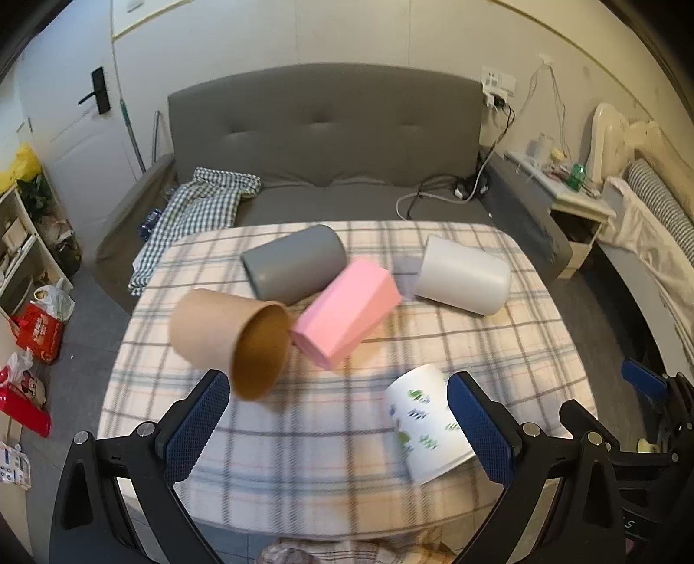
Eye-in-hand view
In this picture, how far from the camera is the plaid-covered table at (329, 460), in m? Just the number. 0.191
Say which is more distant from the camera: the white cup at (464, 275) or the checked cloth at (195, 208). checked cloth
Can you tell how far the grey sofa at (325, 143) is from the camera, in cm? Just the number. 79.7
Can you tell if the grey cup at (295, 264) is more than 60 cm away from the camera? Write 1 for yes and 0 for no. 0
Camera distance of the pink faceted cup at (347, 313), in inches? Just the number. 8.9
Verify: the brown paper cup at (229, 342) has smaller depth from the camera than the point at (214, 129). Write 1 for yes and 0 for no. 1
